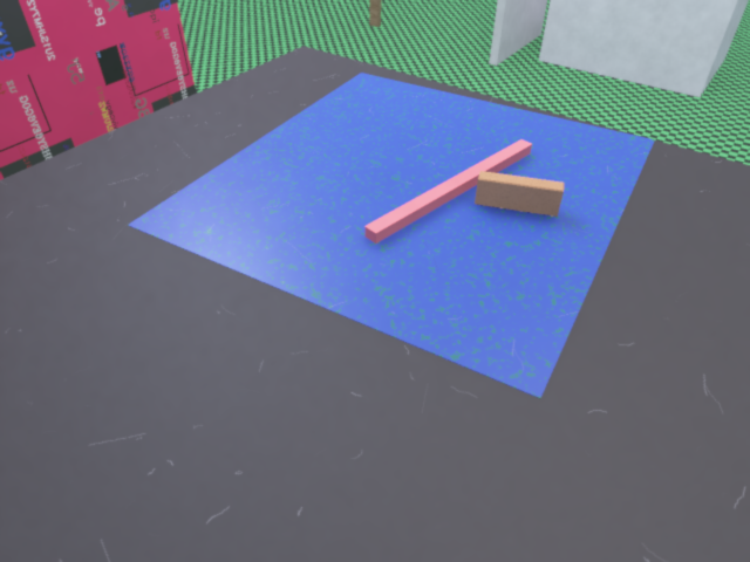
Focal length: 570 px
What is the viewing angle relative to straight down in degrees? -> 48
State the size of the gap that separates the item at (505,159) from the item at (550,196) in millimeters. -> 10
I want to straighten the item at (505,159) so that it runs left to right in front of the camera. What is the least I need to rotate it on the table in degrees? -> 44
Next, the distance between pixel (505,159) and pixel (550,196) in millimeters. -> 66
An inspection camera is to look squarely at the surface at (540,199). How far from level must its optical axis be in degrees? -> 0
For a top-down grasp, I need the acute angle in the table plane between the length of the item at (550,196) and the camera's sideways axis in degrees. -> 15
